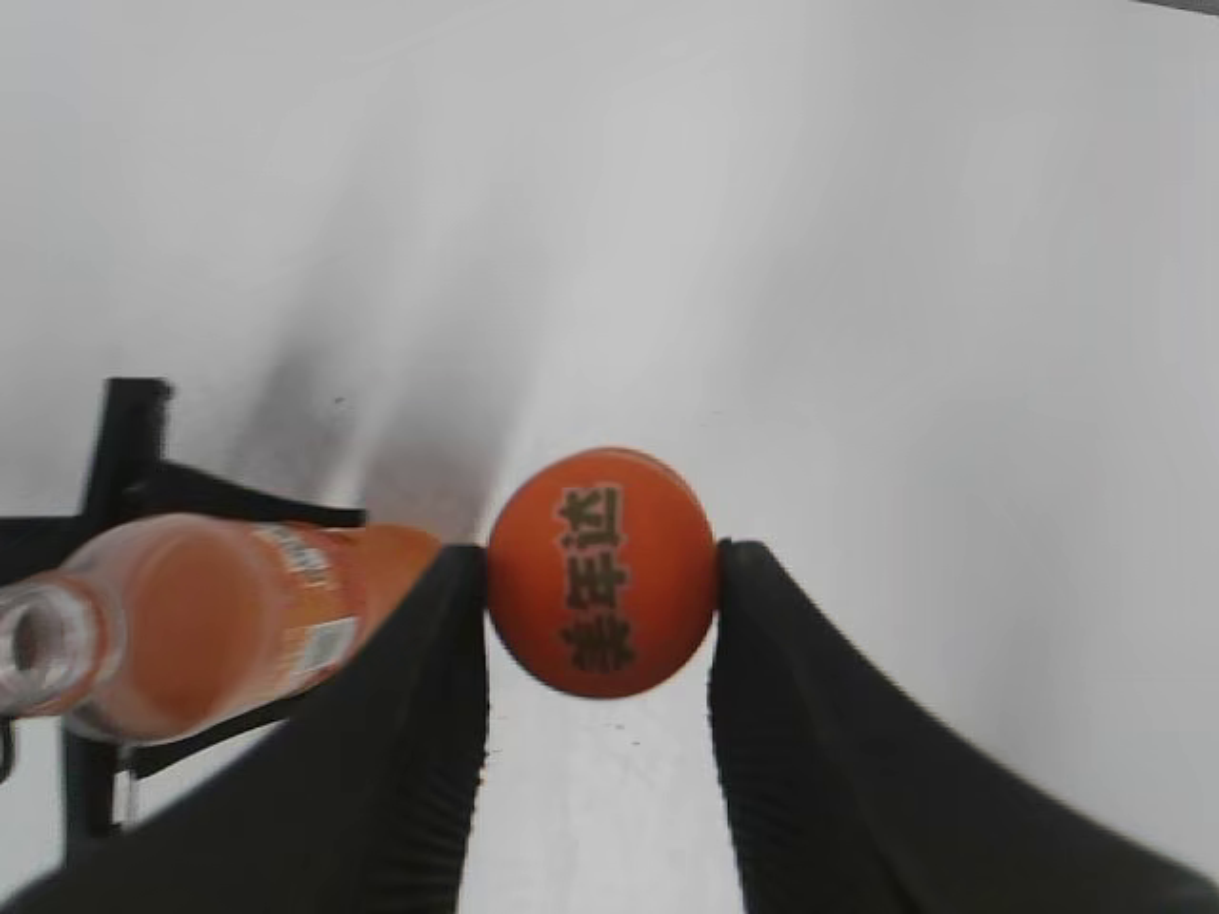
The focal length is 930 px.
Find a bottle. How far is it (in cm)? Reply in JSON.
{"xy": [183, 619], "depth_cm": 23.7}
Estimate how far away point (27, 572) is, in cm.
30.8
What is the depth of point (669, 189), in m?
0.43
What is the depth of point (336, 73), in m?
0.47
